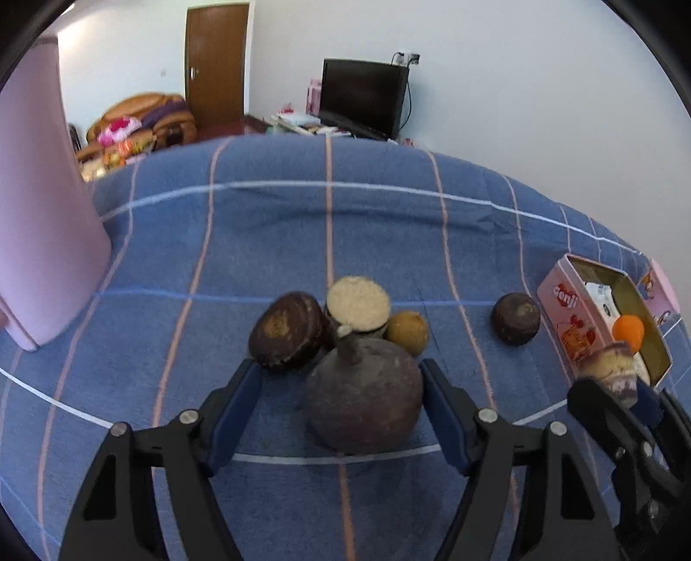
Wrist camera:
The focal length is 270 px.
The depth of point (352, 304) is 126 millimetres.
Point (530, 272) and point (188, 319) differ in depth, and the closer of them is point (188, 319).
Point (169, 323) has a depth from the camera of 133 millimetres.
